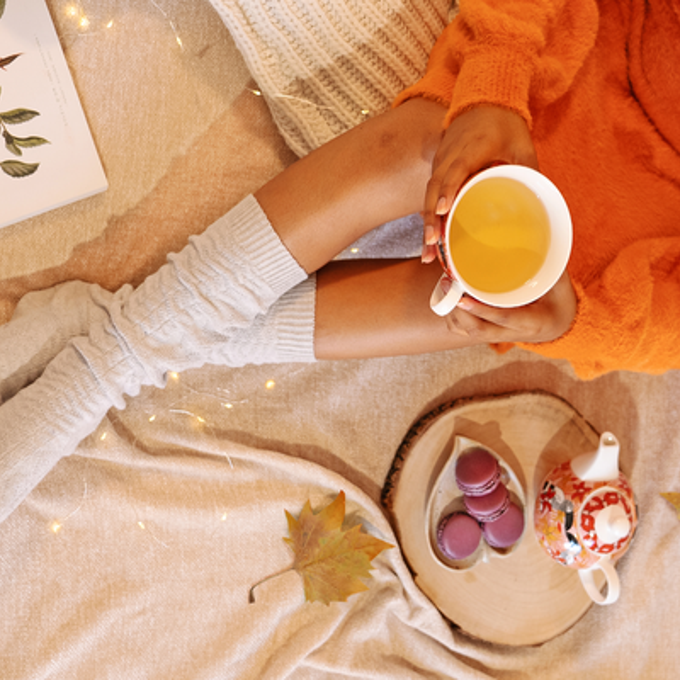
Report the depth value at the floral teapot at (589, 515). Roughly 0.932 m.
Report the depth value at the wooden tree slice tray at (527, 568). Roughly 1.026 m.
Report the depth value at the spot at (407, 563). Roughly 1.028 m.
Report the depth value at the slouchy knit sock at (114, 368). Roughly 0.877 m.
